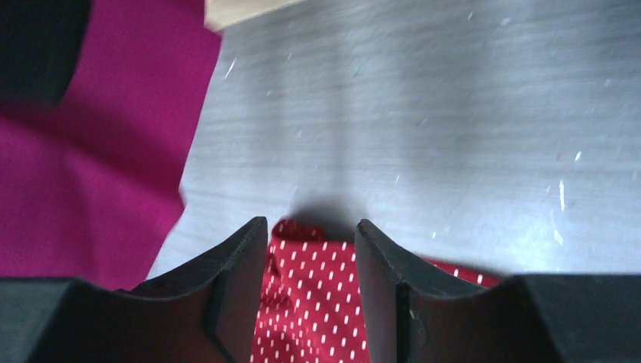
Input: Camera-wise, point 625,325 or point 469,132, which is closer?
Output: point 625,325
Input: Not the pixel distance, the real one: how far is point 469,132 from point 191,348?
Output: roughly 217 millimeters
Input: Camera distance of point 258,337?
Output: roughly 337 millimeters
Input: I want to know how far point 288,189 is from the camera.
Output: roughly 334 millimeters
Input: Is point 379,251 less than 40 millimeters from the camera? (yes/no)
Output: no
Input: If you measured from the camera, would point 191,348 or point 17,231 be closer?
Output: point 191,348
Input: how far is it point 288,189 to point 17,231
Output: roughly 226 millimeters
